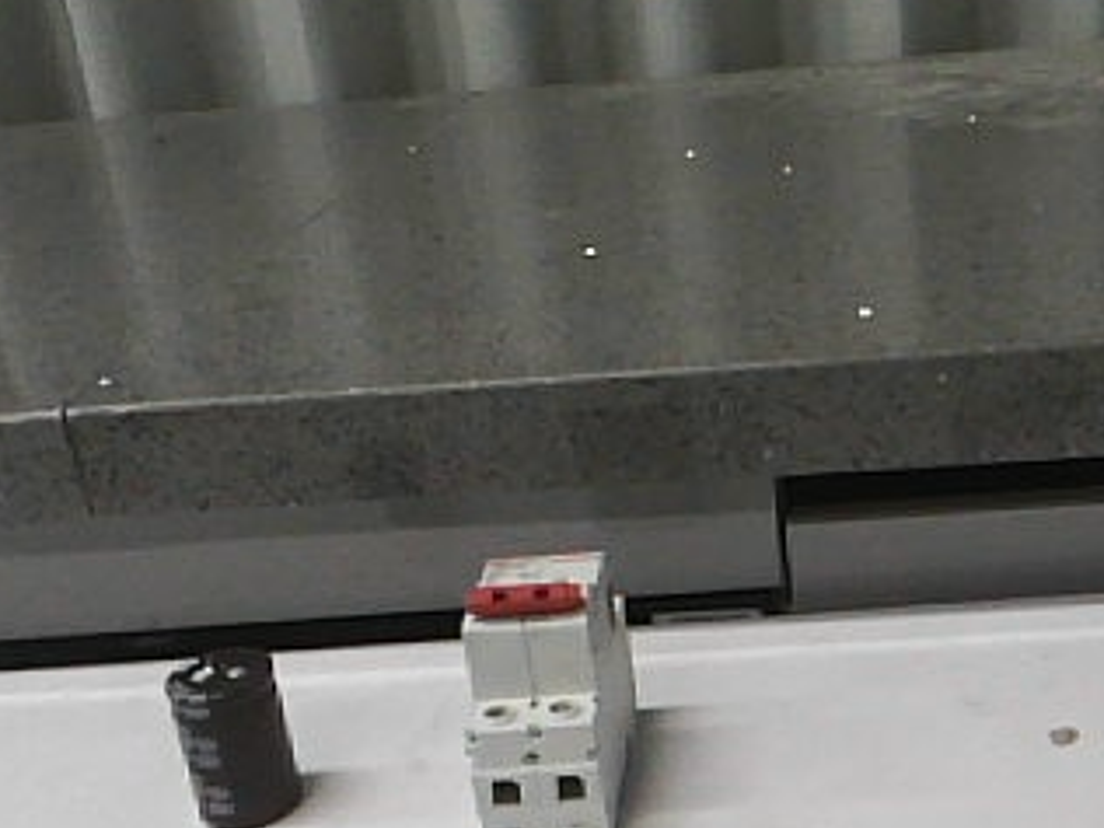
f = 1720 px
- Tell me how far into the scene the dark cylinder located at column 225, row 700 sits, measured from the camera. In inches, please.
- 19.2 in
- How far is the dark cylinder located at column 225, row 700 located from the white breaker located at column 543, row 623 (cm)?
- 9.8 cm
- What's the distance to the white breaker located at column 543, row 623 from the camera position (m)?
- 0.465 m
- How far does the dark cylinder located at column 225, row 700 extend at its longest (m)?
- 0.051 m
